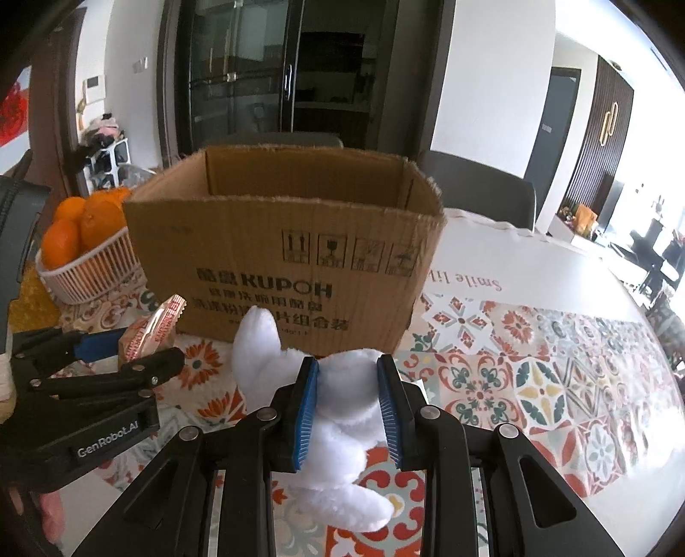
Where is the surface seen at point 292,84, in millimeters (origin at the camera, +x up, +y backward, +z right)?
(1094, -1025, -282)

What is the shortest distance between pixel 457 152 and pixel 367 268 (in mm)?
1336

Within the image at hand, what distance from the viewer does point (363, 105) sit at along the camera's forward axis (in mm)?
2494

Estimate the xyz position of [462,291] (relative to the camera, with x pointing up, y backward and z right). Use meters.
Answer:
(0.004, -0.336, 0.158)

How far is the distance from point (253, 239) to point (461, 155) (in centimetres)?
137.7

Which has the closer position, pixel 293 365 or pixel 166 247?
pixel 293 365

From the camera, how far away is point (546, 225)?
213.7 cm

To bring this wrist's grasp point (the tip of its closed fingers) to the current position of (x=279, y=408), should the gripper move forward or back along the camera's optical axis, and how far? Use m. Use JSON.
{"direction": "back", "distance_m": 0.048}

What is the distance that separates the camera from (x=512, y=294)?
34.5 cm

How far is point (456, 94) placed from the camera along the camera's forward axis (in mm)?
922

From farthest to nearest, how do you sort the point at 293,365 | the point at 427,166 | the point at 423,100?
the point at 423,100 → the point at 427,166 → the point at 293,365

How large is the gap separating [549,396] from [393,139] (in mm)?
1502

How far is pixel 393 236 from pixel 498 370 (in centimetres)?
20.6

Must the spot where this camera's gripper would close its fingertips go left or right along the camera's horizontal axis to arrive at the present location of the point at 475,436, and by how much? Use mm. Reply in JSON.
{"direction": "right", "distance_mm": 38}

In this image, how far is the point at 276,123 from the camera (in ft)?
3.885

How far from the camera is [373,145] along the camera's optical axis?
54.42 inches

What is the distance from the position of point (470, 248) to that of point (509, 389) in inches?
10.75

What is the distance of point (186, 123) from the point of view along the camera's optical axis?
1.134 meters

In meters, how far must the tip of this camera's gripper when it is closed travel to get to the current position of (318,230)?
0.077

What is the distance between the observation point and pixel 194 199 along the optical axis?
0.443 ft

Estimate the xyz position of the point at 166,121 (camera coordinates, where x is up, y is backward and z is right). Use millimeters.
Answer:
(1032, -1031, -1065)

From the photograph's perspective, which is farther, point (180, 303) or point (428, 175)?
point (428, 175)

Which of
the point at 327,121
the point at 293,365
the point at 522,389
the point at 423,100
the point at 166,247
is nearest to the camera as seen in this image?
the point at 293,365

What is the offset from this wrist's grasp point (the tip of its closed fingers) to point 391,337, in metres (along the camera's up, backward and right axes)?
(0.002, -0.079, 0.035)

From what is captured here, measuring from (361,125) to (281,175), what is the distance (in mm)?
2953

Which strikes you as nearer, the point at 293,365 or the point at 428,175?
the point at 293,365

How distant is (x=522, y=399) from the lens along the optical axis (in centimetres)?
22.0
